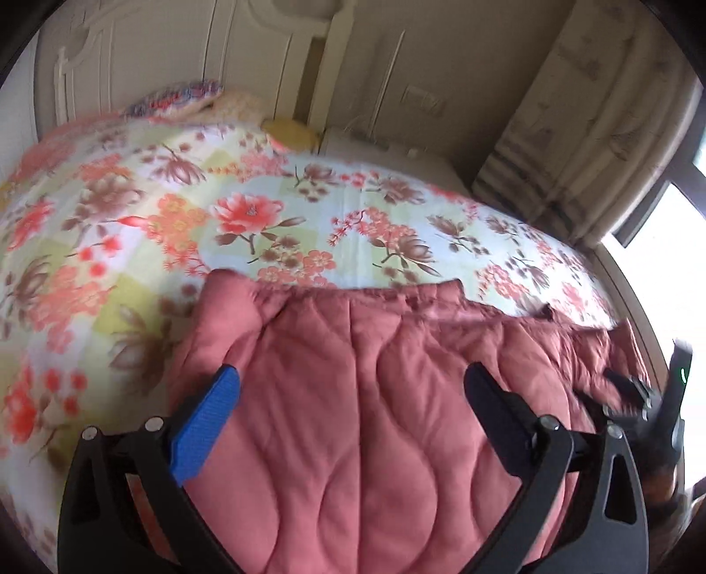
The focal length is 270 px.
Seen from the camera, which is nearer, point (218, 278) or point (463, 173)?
point (218, 278)

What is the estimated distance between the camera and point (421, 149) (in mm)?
1036

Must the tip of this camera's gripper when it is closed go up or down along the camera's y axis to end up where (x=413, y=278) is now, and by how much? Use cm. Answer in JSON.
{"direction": "up", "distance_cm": 4.5}

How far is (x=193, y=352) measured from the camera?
0.375ft

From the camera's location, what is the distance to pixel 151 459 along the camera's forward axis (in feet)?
0.150

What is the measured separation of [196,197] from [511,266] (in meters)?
0.417

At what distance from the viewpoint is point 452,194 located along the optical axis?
433 millimetres

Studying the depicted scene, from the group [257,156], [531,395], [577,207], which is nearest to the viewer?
[531,395]

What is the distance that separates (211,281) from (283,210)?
0.518 feet

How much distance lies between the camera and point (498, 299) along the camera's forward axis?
0.288m

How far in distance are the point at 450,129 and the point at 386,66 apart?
1.269ft

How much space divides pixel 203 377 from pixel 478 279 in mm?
296

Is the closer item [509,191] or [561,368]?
[561,368]

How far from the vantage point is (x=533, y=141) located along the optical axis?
678 millimetres

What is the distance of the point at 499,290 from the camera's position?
299 millimetres

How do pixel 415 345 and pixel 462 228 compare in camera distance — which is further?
pixel 462 228

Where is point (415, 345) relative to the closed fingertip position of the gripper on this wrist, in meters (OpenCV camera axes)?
(0.041, 0.001, 0.036)

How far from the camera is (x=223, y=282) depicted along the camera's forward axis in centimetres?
14.8

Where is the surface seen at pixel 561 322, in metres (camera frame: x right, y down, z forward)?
(0.252, 0.041, 0.251)

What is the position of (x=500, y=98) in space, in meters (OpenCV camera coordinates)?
(0.642, -0.820, 0.819)

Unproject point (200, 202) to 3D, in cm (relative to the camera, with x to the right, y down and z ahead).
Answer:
(-16.1, -9.2, 24.6)

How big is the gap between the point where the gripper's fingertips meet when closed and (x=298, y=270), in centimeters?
12.8

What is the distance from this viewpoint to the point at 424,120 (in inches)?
36.88

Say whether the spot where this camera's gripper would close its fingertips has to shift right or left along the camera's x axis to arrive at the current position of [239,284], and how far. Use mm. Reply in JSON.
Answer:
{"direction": "left", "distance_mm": 67}

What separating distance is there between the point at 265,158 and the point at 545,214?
0.831 metres

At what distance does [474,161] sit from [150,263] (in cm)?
129.3

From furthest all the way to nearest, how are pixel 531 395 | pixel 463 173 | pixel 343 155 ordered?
pixel 463 173
pixel 343 155
pixel 531 395
